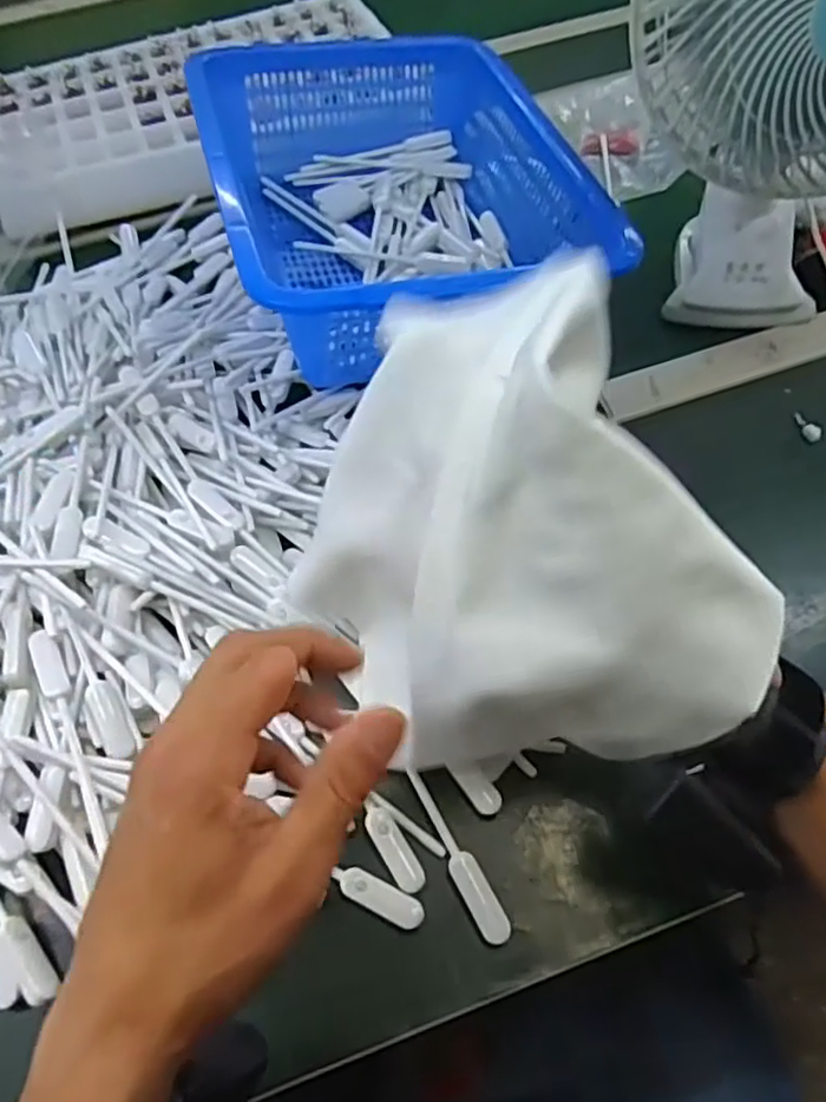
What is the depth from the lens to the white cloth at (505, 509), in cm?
33.0
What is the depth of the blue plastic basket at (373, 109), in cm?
55.8
